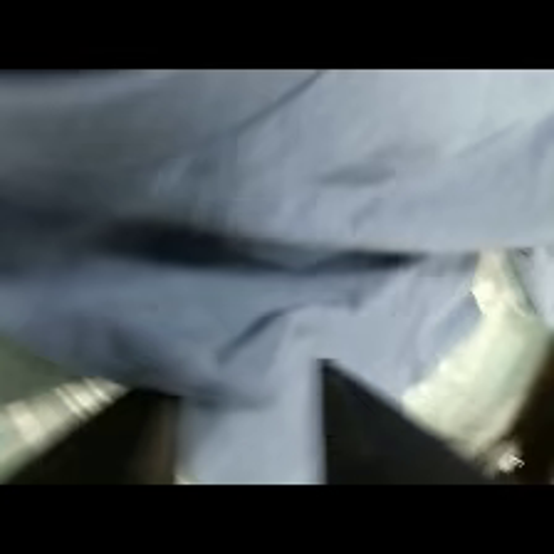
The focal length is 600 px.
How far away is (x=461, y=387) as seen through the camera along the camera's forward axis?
0.37m

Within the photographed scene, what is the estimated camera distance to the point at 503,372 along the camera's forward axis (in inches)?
16.37

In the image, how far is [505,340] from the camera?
385 millimetres

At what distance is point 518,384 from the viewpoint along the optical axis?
46.1cm
